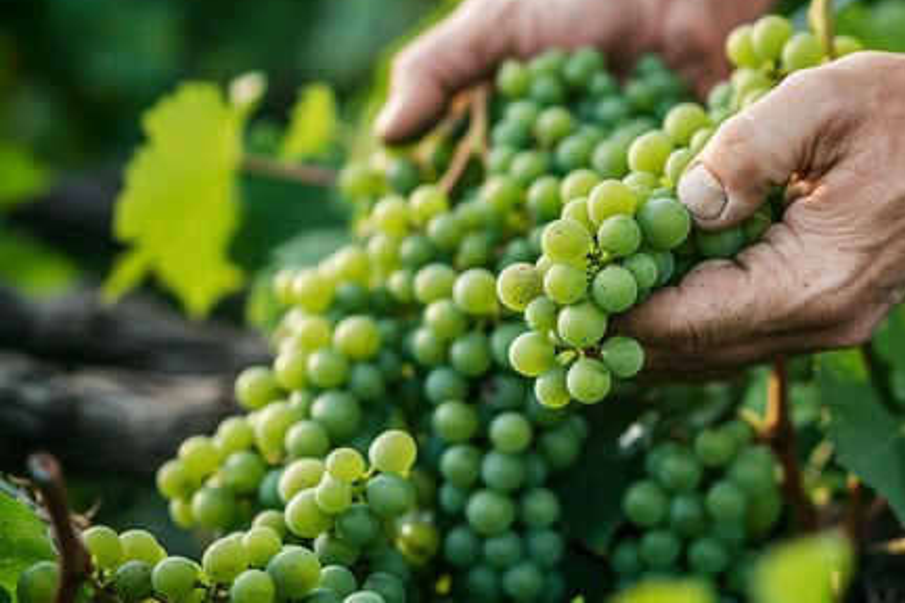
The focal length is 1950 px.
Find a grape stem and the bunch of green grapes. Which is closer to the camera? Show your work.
Grape stem: pixel (786, 447), depth ~ 69.7 cm
Bunch of green grapes: pixel (631, 220), depth ~ 59.7 cm
Depths: 59.7 < 69.7
Closer: bunch of green grapes
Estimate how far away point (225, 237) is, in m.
0.954
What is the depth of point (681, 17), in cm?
87.0
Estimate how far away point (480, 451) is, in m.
0.684
